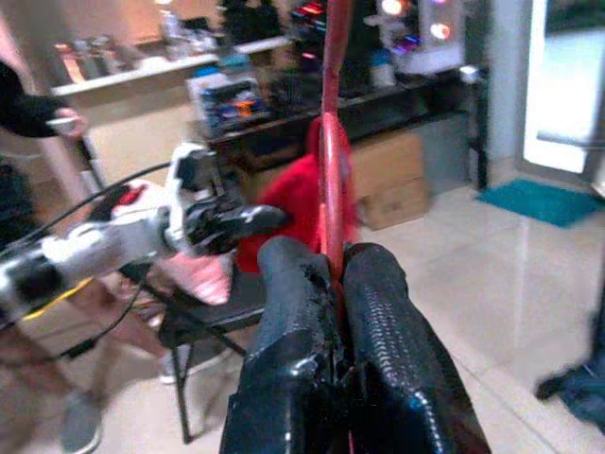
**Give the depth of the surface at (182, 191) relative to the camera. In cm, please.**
43.8

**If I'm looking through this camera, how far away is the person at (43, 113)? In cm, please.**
92.5

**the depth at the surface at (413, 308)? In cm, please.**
7.1

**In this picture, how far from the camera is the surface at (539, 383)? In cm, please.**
98.5

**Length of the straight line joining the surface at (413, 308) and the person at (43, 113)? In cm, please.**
109.8

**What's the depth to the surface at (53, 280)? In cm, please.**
38.4

